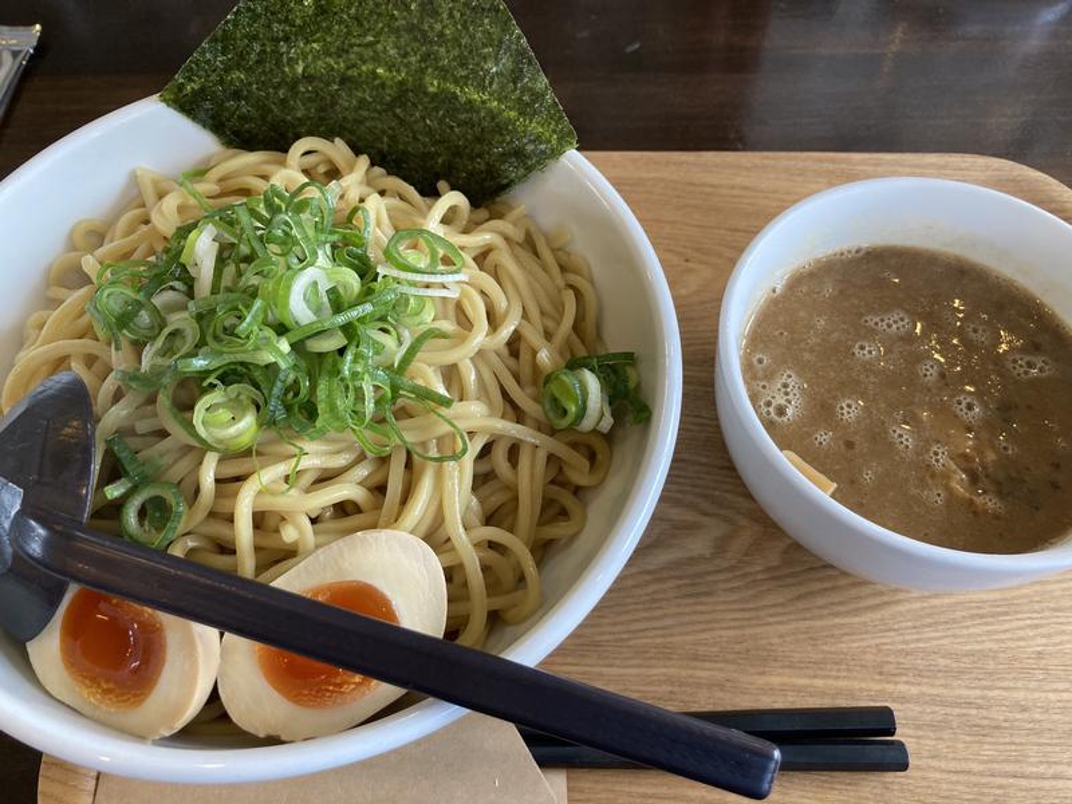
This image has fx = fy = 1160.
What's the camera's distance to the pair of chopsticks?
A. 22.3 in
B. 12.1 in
B.
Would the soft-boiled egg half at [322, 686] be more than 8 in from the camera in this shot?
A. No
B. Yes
B.
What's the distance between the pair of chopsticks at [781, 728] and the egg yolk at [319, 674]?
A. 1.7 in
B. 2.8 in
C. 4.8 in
C.
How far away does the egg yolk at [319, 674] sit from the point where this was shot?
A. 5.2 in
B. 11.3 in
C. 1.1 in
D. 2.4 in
B.
